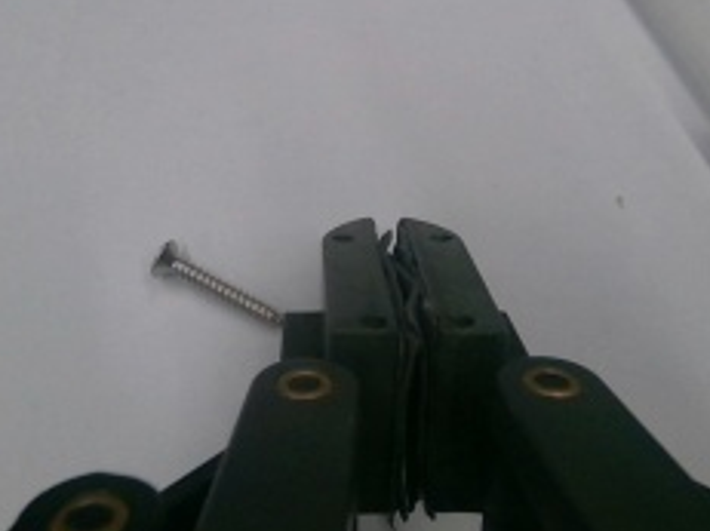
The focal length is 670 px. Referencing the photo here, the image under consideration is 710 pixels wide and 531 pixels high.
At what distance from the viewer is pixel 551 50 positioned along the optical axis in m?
0.137

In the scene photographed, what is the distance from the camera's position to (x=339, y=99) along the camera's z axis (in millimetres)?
131

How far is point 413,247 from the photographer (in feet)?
0.308

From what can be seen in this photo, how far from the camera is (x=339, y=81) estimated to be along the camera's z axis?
133 millimetres

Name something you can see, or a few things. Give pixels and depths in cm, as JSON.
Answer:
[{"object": "screw", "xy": [216, 283], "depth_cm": 11.4}]

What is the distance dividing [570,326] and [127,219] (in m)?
0.080

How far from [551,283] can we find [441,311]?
44mm

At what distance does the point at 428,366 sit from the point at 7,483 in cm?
6.9

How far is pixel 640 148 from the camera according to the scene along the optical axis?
129 millimetres

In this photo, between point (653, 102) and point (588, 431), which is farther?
point (653, 102)

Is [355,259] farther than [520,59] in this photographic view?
No

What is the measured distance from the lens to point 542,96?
0.133 metres

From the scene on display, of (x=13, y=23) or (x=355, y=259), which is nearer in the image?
(x=355, y=259)

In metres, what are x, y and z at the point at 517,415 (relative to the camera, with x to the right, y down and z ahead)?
(0.016, 0.014, 0.066)

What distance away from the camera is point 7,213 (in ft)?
0.391

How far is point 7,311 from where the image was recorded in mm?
112

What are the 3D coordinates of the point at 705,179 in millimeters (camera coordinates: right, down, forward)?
(65, -16, 126)
